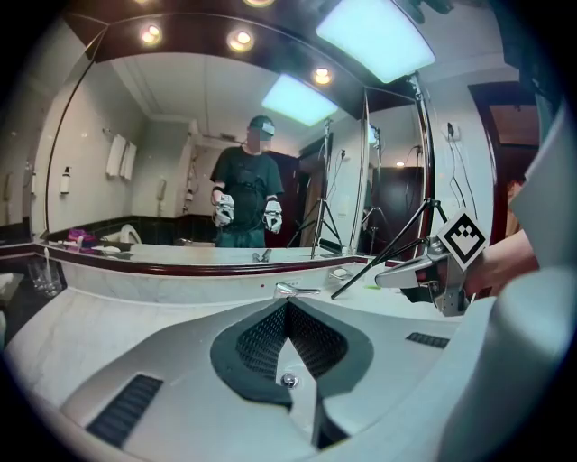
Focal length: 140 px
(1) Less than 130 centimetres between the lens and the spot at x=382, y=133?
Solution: yep
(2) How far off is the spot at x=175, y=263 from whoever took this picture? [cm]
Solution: about 30.7 centimetres
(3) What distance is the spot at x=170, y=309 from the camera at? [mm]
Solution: about 282 millimetres
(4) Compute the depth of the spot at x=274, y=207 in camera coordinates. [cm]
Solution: about 83.5 centimetres
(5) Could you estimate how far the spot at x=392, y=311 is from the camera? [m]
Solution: about 0.384 metres
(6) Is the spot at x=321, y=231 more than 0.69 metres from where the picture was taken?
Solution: yep
